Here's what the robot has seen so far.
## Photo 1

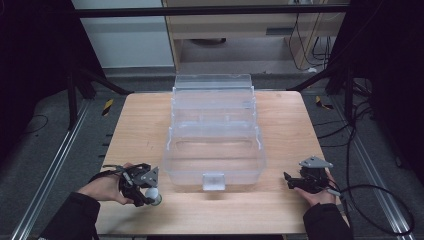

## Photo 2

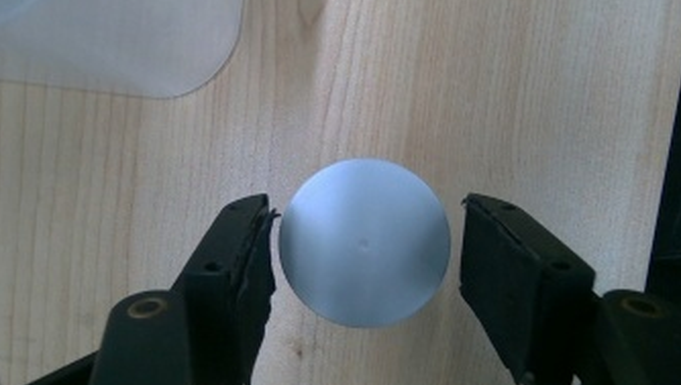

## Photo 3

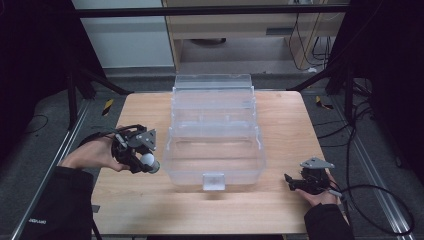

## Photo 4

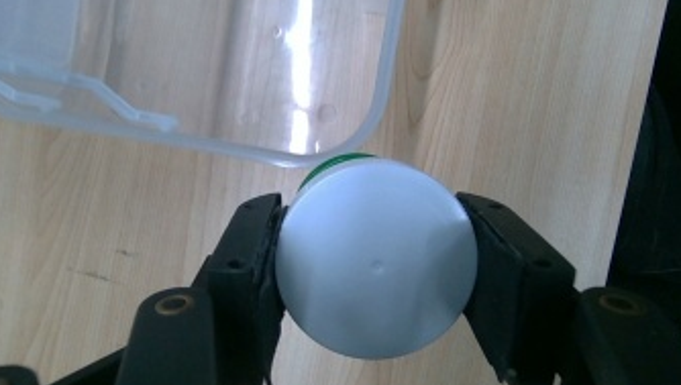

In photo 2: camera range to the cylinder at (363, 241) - 3.4 inches
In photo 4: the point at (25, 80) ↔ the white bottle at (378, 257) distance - 12.0 inches
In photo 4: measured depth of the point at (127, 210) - 11.1 inches
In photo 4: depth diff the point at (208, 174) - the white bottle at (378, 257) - 7.6 inches
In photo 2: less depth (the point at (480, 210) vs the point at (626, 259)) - the point at (480, 210)
